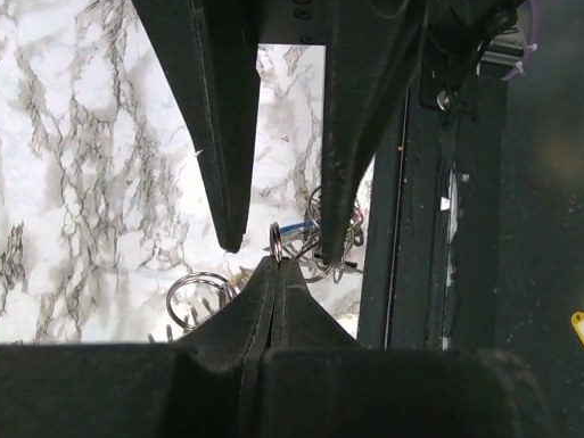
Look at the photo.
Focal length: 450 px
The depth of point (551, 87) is 57.0 centimeters.
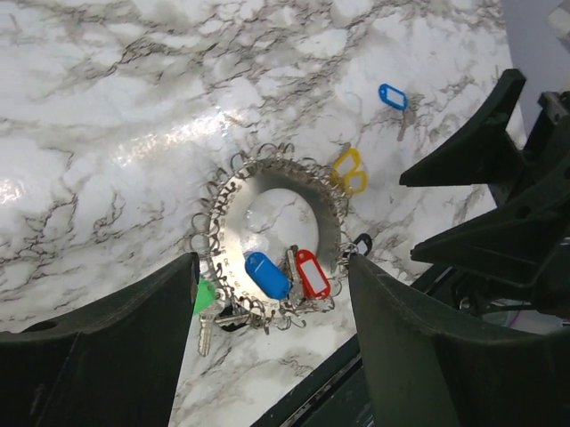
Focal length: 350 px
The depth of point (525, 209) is 21.1 centimeters.
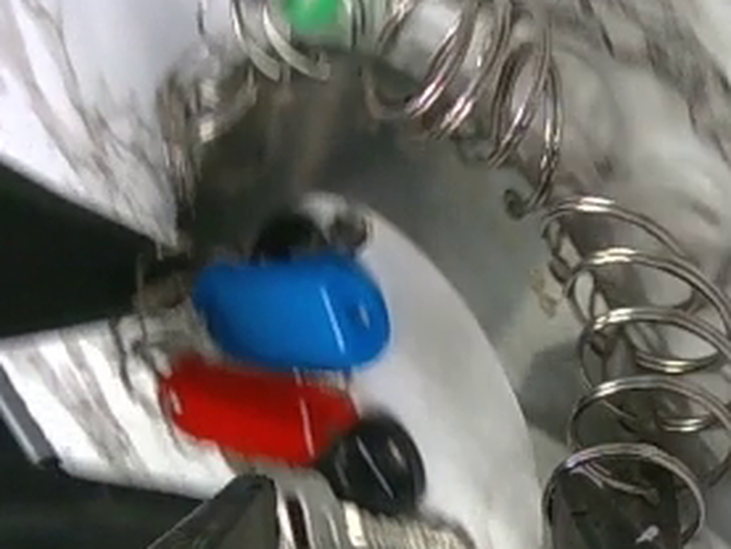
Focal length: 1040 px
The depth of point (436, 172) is 16.8 centimeters.
